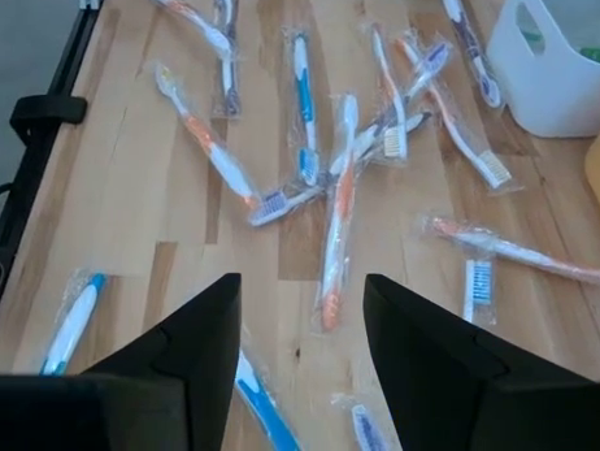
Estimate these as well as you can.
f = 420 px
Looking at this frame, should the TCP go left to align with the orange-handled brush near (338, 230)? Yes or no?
no

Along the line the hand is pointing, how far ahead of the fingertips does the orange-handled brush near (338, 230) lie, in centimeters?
17.6 cm

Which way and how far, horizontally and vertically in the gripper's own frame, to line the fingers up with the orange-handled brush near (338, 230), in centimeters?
4.1 cm to the right, 5.5 cm down

